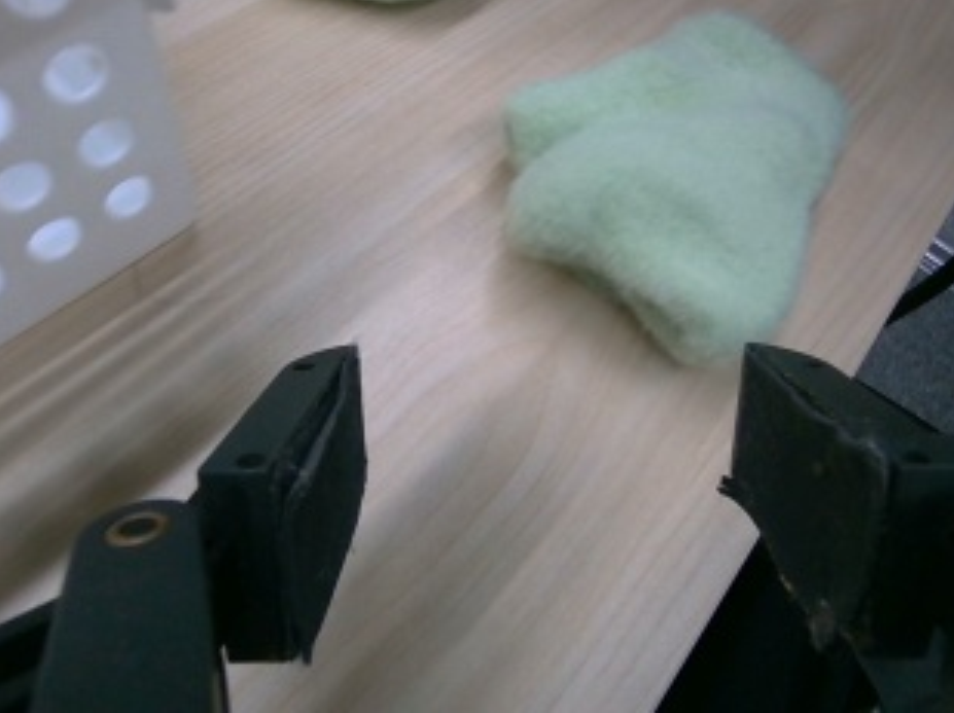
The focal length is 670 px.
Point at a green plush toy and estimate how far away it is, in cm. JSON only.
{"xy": [674, 149], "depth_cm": 15.2}
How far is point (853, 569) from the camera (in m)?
0.073
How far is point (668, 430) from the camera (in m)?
0.153
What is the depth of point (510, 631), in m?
0.127
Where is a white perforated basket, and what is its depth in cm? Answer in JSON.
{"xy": [20, 183], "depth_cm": 10.5}
